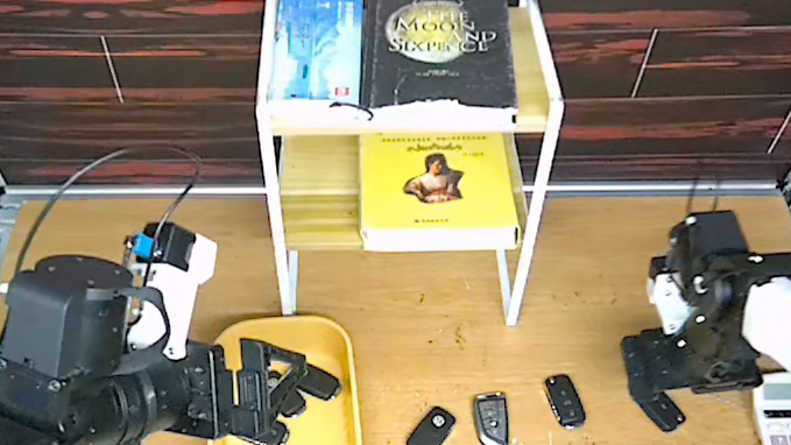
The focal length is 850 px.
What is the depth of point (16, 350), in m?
0.48
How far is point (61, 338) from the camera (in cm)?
47.2
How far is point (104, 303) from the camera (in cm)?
49.2
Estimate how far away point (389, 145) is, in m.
1.02
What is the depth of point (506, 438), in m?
0.98
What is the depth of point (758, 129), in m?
1.19
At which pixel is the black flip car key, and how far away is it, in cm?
(429, 433), 98.1 cm
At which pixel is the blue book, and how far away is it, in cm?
(325, 68), 86.4 cm
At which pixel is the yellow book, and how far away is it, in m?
(422, 189), 0.968 m
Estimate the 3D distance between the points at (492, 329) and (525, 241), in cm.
16.5
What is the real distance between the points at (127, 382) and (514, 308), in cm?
61.7
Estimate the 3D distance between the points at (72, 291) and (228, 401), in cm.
15.5
